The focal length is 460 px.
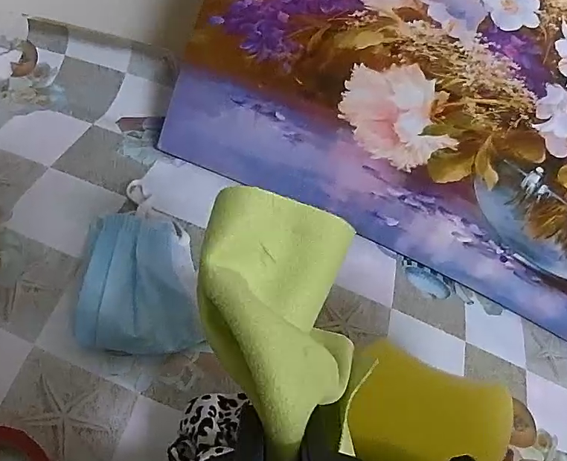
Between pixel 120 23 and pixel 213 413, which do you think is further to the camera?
pixel 120 23

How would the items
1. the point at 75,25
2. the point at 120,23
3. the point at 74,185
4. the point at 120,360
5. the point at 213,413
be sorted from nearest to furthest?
the point at 213,413 < the point at 120,360 < the point at 74,185 < the point at 75,25 < the point at 120,23

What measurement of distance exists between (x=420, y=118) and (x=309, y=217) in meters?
0.205

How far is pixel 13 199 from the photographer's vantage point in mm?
275

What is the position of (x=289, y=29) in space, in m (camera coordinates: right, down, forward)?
(0.005, -0.138, 0.291)

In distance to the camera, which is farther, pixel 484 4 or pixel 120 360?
pixel 484 4

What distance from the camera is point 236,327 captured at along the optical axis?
0.111m

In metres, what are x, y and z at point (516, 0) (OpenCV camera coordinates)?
(0.156, -0.162, 0.253)

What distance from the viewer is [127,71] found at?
36.8cm

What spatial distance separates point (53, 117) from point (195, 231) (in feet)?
0.550

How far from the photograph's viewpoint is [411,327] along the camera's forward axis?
0.313 meters

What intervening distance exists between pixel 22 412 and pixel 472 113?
33.5cm

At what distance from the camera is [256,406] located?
0.104m

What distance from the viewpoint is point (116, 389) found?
220 millimetres

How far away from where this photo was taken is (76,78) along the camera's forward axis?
366mm

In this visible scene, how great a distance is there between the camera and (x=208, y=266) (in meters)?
0.117

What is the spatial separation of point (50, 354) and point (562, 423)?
379 millimetres
